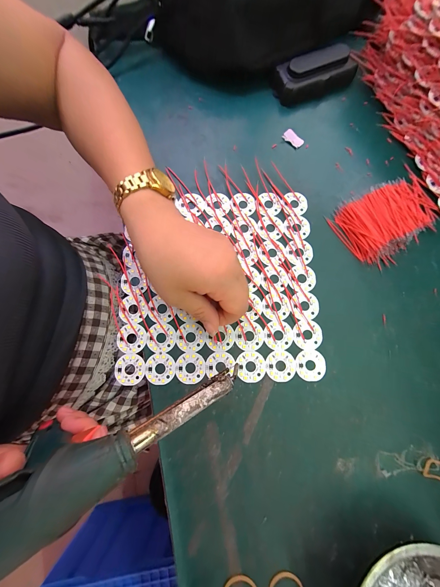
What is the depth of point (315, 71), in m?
0.273
